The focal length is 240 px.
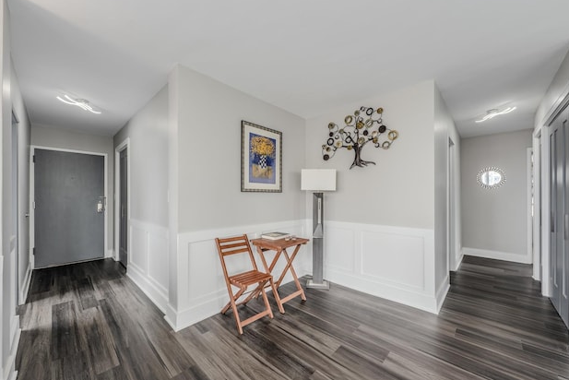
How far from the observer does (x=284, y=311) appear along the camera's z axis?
2.58 m

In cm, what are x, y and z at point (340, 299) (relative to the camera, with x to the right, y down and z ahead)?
(67, 131, 290)

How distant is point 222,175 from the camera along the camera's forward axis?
2.69 m

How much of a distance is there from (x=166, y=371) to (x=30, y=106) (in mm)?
3865

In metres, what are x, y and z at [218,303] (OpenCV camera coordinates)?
(-0.70, 1.21, 2.58)

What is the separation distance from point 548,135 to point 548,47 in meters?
1.25

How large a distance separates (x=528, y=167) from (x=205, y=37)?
5668 mm

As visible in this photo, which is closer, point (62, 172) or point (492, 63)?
point (492, 63)

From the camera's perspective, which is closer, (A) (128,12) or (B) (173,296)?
(A) (128,12)

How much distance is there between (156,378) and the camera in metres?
1.66

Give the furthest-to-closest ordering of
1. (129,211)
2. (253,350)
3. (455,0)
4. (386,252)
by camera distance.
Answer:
(129,211), (386,252), (253,350), (455,0)

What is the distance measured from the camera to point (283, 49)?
6.92 ft

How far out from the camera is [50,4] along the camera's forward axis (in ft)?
5.26

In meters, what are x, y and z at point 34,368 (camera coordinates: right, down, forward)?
(-1.80, 1.28, 1.74)

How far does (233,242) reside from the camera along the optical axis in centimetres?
280

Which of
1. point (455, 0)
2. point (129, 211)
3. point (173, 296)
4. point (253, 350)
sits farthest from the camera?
point (129, 211)

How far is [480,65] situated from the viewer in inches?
91.8

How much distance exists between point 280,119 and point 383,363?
9.63ft

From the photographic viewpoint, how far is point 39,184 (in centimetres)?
410

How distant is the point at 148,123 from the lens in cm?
316

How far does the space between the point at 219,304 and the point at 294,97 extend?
258 centimetres

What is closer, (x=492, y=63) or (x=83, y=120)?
(x=492, y=63)

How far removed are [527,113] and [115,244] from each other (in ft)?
23.8
